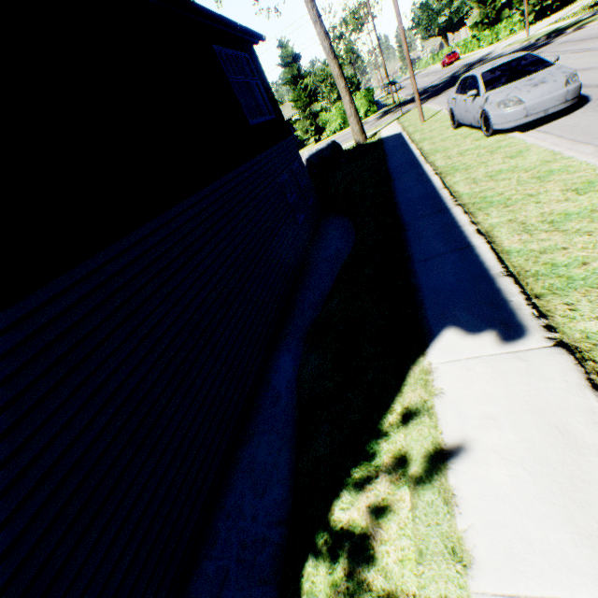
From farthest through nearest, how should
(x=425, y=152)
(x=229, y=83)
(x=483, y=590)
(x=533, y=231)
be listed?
(x=425, y=152)
(x=229, y=83)
(x=533, y=231)
(x=483, y=590)

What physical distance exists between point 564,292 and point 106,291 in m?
5.14

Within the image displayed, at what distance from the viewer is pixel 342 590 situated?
234 cm

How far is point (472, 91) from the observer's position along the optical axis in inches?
338

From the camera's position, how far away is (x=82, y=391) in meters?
3.12

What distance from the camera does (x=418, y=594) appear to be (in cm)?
195

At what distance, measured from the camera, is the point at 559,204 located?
4.43m

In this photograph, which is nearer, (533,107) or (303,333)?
(303,333)

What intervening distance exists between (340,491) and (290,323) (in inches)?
180

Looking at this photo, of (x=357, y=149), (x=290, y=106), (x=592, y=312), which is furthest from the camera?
(x=290, y=106)

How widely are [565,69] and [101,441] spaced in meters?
12.0

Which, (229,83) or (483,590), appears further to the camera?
(229,83)

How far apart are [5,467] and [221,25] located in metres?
10.6

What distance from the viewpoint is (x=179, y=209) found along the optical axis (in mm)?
5176

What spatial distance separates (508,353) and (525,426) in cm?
77

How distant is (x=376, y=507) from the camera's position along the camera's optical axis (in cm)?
254

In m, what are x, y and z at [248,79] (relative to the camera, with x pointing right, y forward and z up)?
(-1.67, 9.80, 7.18)

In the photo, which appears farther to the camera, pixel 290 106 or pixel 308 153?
pixel 290 106

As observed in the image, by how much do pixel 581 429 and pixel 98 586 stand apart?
434 cm

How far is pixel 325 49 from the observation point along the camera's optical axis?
17.1 metres

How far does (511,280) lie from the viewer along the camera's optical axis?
362 centimetres

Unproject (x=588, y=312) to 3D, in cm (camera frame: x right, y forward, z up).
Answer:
(274, 283, -13)

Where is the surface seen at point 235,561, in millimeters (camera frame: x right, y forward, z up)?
(-737, 3492, -3061)
